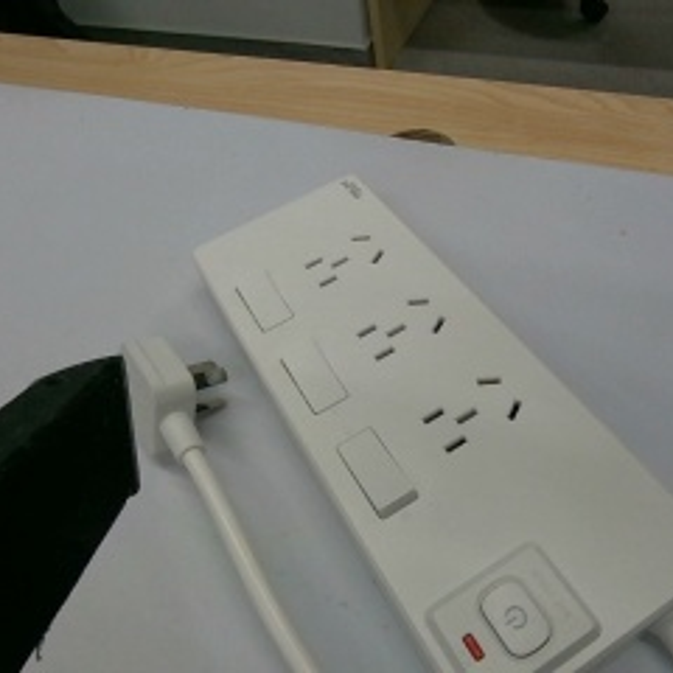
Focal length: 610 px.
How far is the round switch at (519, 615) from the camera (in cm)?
17.1
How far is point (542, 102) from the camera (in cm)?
37.7
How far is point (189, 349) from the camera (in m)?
0.268
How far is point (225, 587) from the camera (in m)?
0.204
